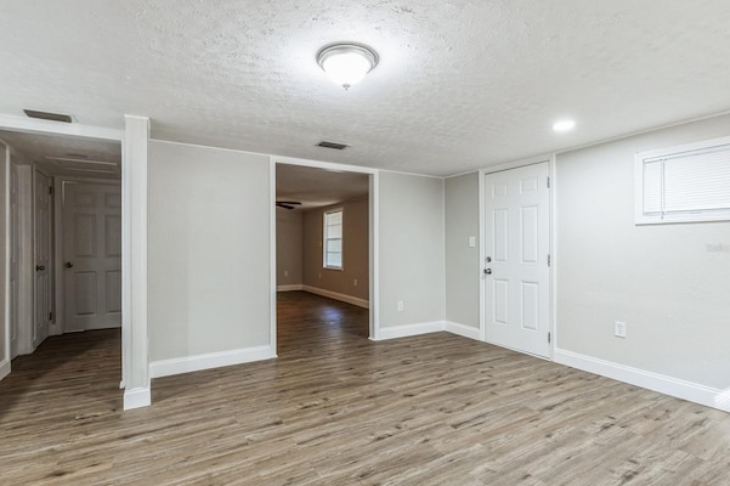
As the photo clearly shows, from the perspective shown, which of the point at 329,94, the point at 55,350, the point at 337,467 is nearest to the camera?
the point at 337,467

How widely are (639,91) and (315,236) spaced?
26.6 ft

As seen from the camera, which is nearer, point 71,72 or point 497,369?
point 71,72

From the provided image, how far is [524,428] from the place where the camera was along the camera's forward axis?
251 cm

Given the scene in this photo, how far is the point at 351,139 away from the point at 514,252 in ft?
7.91

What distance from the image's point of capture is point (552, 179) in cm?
400

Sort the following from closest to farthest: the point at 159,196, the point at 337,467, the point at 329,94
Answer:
1. the point at 337,467
2. the point at 329,94
3. the point at 159,196

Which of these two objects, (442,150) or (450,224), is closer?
(442,150)

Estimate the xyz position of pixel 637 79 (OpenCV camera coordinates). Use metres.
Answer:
(1.65, -0.99, 2.24)

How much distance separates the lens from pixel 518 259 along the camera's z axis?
4.38 m

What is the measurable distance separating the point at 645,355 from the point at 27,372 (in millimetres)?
5824

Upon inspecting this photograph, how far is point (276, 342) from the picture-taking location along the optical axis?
4385 millimetres

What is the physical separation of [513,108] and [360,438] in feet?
8.37

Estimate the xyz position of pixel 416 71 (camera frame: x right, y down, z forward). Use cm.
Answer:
(29, -99, 212)

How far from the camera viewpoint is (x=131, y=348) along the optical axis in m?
2.76

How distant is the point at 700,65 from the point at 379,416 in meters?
2.94

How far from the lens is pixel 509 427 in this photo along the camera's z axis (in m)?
2.53

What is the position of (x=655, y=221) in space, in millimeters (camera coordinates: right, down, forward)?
(2506, -182, 3178)

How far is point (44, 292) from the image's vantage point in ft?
15.4

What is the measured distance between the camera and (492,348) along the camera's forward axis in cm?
449

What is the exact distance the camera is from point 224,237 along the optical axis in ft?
12.5

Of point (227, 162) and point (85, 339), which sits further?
point (85, 339)

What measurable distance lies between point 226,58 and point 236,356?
2943 millimetres
